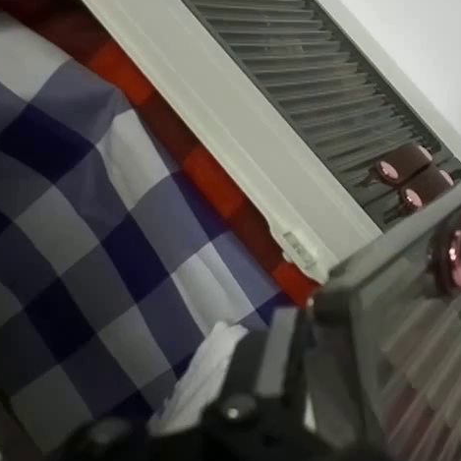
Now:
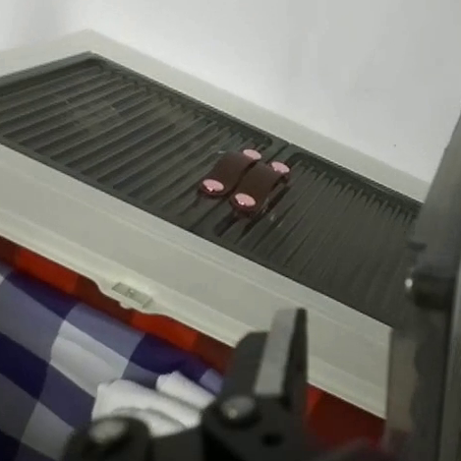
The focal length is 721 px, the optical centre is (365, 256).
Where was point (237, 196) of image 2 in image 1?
[407, 190]
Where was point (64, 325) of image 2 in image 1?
[207, 247]
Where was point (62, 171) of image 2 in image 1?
[262, 93]
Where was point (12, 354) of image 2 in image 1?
[135, 248]
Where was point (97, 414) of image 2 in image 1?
[204, 350]
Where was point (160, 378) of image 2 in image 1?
hidden
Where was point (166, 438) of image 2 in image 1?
on the gripper
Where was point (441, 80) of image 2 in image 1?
out of view
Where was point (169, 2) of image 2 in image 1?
out of view
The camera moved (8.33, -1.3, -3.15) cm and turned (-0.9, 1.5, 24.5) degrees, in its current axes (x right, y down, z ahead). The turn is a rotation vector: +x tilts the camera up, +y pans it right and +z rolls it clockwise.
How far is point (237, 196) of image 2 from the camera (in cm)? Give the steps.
Match in image 1: (407, 190)
Lens distortion: small
Without the rotation = (407, 190) rotated by (0.9, -1.5, -24.5) degrees = (355, 171)
Shift in x = 355 - 237 = 118 px
Pixels from centre = 355 - 365 = -10 px
Depth = (focal length * move right - pixels from centre * move ahead) / shift = (721 * 8.33 - (-10) * (-3.15)) / 118 = (6005.93 - 31.5) / 118 = 5974.43 / 118 = 50.6 cm
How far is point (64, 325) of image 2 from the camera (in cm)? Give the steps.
Match in image 1: (207, 247)
Lens distortion: small
Without the rotation = (207, 247) rotated by (0.9, -1.5, -24.5) degrees = (196, 307)
Shift in x = 196 - 64 = 132 px
Pixels from centre = 196 - 365 = -169 px
Depth = (focal length * move right - pixels from centre * move ahead) / shift = (721 * 8.33 - (-169) * (-3.15)) / 132 = (6005.93 - 532.35) / 132 = 5473.58 / 132 = 41.5 cm
